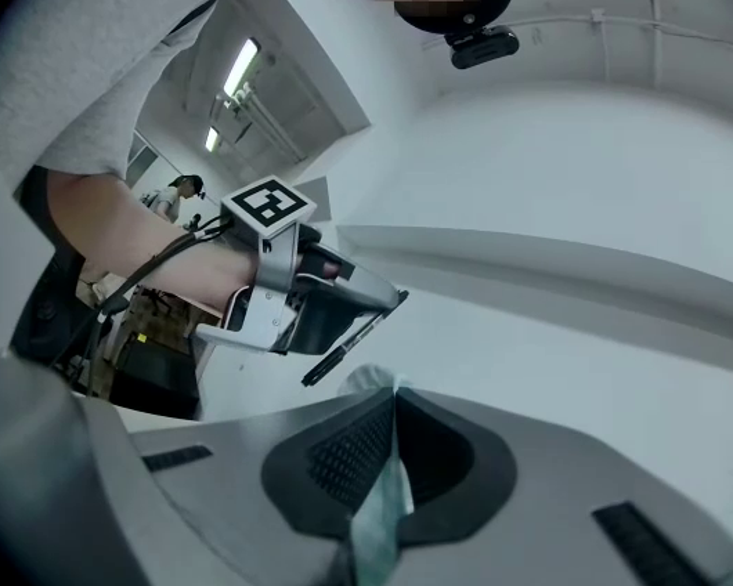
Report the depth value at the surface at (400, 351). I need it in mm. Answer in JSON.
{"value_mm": 656}
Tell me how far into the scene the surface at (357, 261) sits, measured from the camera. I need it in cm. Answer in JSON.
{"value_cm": 100.7}
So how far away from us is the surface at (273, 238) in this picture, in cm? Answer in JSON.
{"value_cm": 16.0}
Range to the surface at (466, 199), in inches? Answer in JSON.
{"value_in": 22.6}
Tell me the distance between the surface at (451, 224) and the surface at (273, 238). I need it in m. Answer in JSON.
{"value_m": 0.552}
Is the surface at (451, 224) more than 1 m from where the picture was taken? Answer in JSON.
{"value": false}
